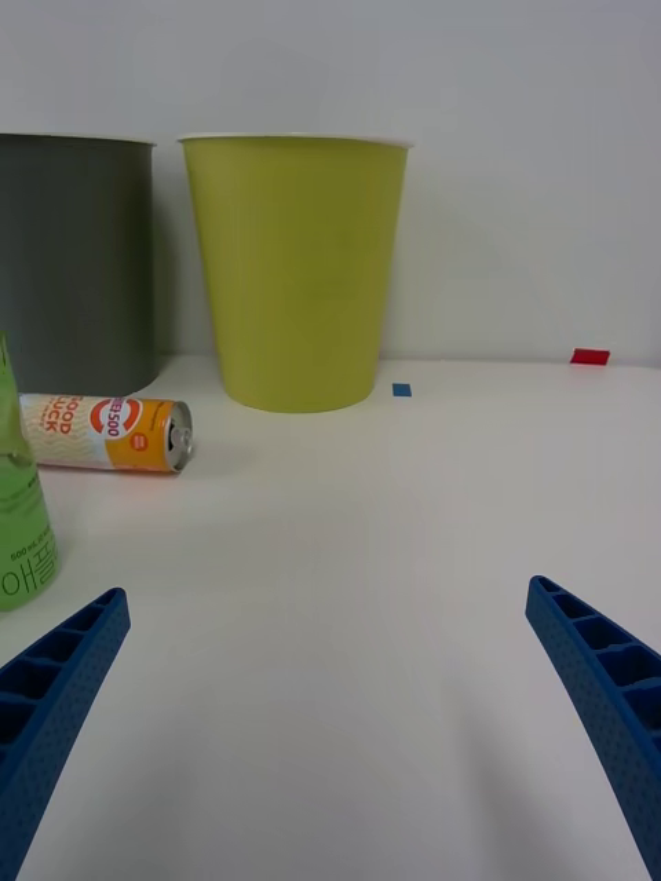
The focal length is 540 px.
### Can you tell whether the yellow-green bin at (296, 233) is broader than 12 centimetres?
Yes.

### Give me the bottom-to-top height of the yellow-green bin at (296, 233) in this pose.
I'd say 22.4 centimetres.

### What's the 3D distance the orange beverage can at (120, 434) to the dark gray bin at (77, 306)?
Roughly 17.6 centimetres in a straight line.

